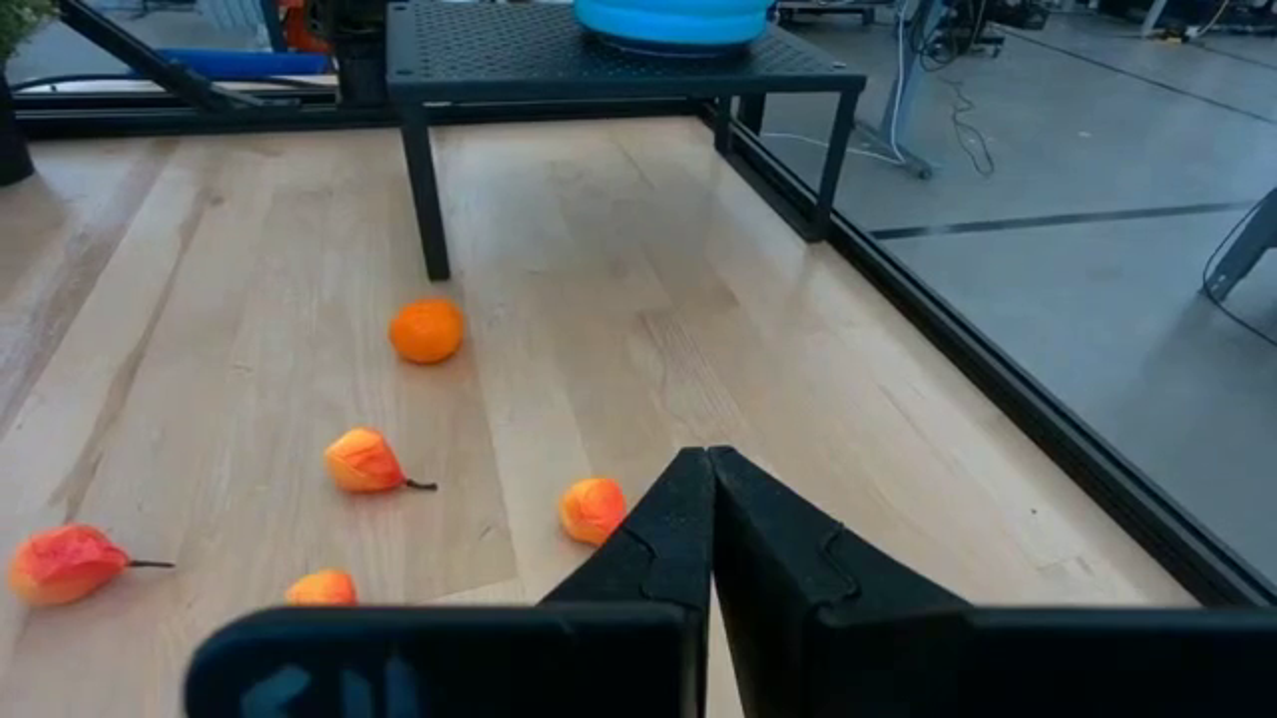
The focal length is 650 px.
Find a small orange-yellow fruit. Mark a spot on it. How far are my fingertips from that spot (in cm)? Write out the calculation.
Where the fingertips would meet: at (703, 472), depth ≈ 10.9 cm
Small orange-yellow fruit: at (427, 326), depth ≈ 37.7 cm
Ahead = object depth - fingertip depth = 37.7 - 10.9 = 26.8 cm
Right of the fingertips ≈ -13.5 cm
Down from the fingertips ≈ -4.0 cm
Distance = sqrt(ahead^2 + right^2 + down^2) = sqrt(26.8^2 + (-13.5)^2 + (-4.0)^2) = 30.3 cm
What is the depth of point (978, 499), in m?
0.335
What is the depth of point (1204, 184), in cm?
305.7
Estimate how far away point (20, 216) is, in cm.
48.4
